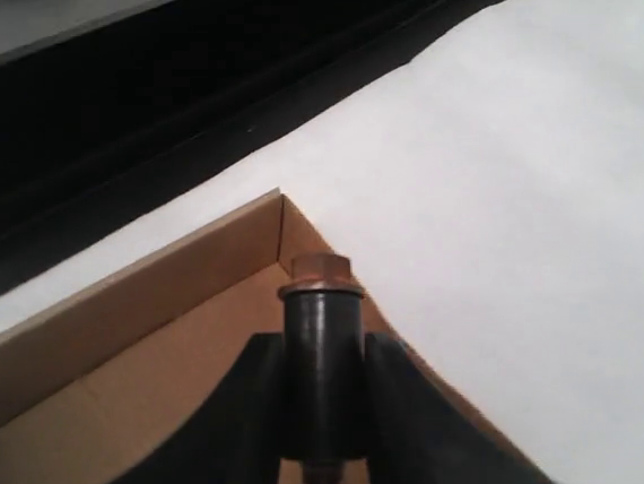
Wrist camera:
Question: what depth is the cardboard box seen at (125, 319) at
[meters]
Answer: 0.210 meters

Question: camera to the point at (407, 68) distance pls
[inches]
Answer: 13.5 inches

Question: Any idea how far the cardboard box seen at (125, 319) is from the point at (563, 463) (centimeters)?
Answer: 17.9 centimeters

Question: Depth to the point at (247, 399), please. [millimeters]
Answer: 88 millimeters

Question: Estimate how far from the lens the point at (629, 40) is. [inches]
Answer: 15.4 inches

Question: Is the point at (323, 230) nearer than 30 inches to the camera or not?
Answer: yes

